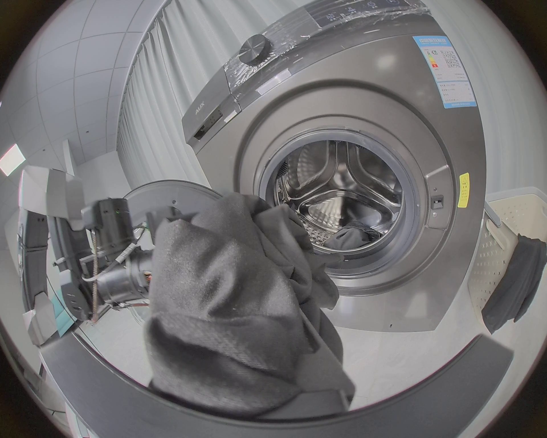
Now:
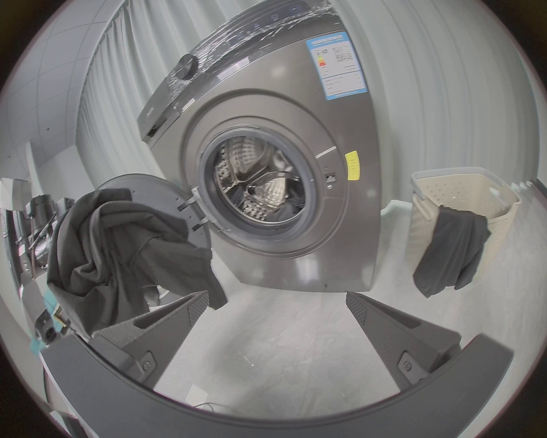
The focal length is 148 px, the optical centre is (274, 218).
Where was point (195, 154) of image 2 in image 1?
[258, 161]
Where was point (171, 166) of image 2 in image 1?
[222, 176]
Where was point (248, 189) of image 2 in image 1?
[300, 208]
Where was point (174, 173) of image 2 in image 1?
[226, 183]
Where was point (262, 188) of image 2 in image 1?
[318, 208]
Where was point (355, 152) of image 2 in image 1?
[467, 175]
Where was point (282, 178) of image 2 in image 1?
[341, 197]
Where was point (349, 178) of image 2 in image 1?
[459, 205]
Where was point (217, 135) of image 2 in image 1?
[295, 137]
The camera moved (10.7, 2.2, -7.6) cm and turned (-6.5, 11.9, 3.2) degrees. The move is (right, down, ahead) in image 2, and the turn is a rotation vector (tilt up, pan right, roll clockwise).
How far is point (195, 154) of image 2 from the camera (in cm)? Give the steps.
Same point in image 1: (258, 161)
Lens distortion: too large to triangulate
Depth by eye ≈ 34.6 cm
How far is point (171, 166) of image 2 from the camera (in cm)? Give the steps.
Same point in image 1: (222, 176)
Lens distortion: too large to triangulate
Depth by eye ≈ 38.5 cm
